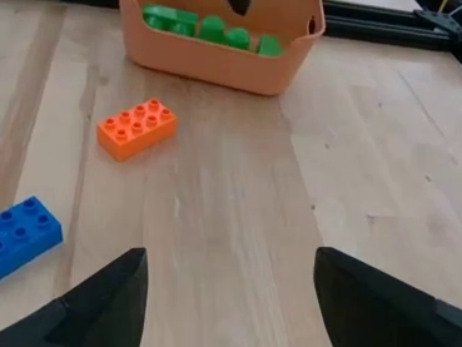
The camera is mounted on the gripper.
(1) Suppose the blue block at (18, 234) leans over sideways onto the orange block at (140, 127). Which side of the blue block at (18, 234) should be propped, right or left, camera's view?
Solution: right
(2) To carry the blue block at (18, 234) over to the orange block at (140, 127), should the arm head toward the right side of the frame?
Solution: yes
